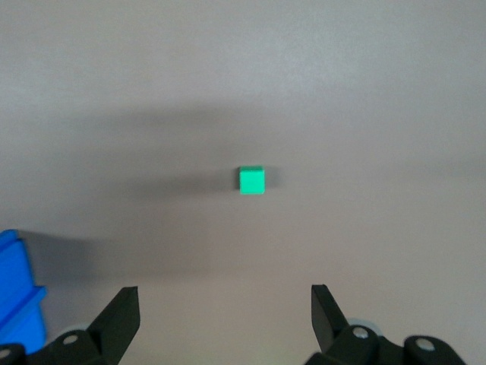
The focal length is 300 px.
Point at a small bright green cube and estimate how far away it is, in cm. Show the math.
Pixel: (252, 175)
Edges: (240, 180), (264, 180)
Size in the image = 264 − 240 = 24 px
Physical size ≈ 3.7 cm
Depth = focal length × physical size ÷ size in the image = 300 × 3.7 ÷ 24 = 46.2 cm
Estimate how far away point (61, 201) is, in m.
0.49
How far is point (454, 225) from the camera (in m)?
0.50
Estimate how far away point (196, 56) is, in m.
0.41
